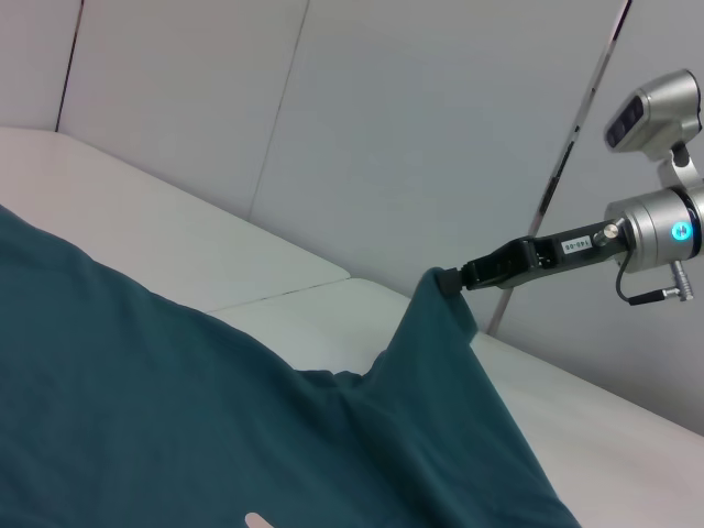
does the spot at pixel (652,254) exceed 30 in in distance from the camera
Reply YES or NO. NO
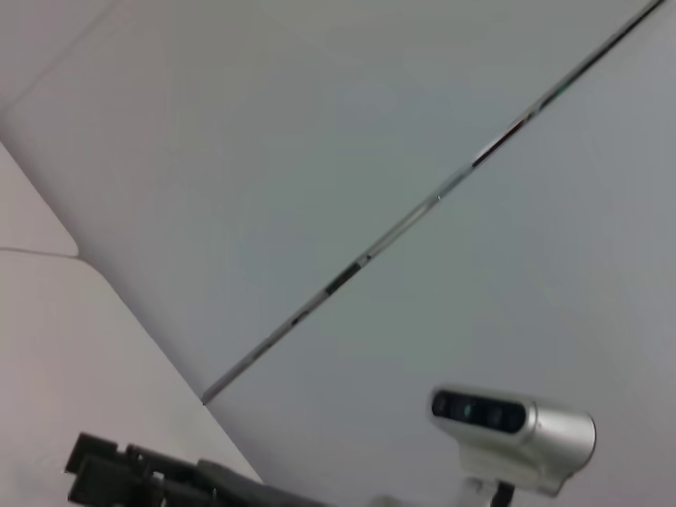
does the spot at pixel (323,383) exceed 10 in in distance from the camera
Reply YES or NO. YES
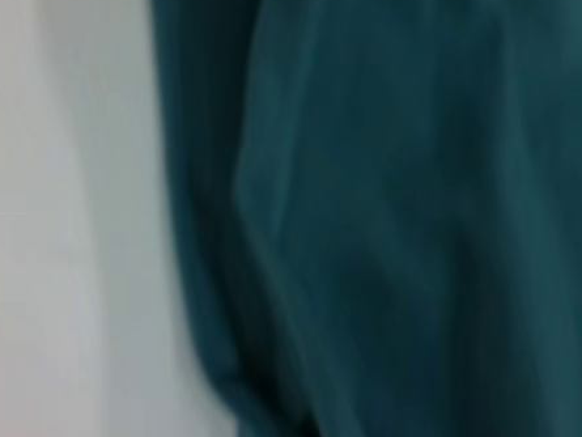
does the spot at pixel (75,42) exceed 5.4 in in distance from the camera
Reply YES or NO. YES
